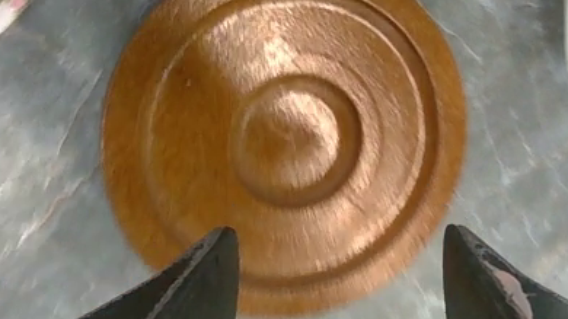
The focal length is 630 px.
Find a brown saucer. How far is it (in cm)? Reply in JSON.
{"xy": [287, 101], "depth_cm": 18.4}
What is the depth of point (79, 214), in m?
0.18
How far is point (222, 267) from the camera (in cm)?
12.9
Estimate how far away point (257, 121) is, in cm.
18.2
